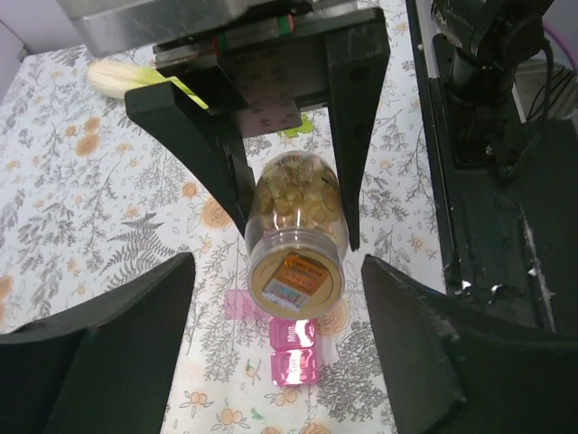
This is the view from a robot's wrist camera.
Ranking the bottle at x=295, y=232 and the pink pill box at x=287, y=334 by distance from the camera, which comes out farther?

the pink pill box

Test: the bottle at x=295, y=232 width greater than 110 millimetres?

no

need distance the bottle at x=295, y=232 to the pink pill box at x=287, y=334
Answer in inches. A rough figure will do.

7 inches

